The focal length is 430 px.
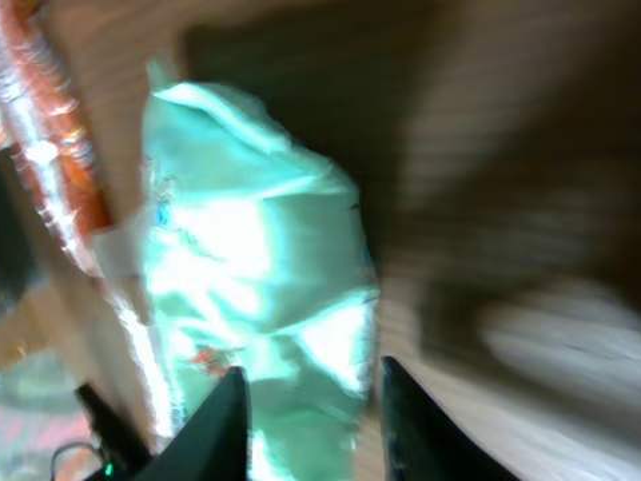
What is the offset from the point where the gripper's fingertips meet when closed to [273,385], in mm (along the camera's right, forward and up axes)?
(-8, 13, -2)

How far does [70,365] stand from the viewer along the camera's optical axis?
692mm

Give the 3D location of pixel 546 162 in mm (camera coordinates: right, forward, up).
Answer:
(34, 66, 12)

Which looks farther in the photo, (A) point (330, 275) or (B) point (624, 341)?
(A) point (330, 275)

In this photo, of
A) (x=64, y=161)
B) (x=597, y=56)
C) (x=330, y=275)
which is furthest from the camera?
(x=64, y=161)

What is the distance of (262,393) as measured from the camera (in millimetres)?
108

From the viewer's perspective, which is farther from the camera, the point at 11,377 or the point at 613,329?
the point at 11,377

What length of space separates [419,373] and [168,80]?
11.1 centimetres

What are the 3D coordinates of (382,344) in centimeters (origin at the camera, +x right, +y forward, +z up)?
(1.5, 10.9, -2.6)

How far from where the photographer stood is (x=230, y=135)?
98 millimetres

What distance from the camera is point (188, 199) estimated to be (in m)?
0.102

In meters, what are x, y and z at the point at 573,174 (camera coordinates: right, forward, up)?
(0.037, 0.064, 0.010)

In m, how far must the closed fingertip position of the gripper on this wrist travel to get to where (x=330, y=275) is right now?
0.027

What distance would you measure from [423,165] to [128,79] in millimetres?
120

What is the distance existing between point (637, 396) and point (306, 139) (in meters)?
0.077

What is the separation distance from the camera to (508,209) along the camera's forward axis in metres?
0.073

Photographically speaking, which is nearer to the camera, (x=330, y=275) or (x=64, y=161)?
(x=330, y=275)

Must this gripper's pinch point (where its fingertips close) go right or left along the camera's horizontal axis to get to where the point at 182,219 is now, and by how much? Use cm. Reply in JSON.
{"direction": "left", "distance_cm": 3.0}

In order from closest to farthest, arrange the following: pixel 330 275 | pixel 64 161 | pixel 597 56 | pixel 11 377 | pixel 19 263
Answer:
pixel 597 56
pixel 330 275
pixel 64 161
pixel 19 263
pixel 11 377

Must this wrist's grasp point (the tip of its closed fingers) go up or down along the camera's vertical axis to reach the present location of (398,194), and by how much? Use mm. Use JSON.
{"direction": "up", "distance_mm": 44}

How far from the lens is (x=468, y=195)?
0.077 meters

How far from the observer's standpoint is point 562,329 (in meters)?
0.075

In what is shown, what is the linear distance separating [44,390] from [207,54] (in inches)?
41.34

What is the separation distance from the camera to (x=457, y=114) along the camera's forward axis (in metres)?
0.073

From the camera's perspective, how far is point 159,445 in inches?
15.49

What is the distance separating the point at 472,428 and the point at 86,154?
20.6 cm

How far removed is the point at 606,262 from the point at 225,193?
72mm
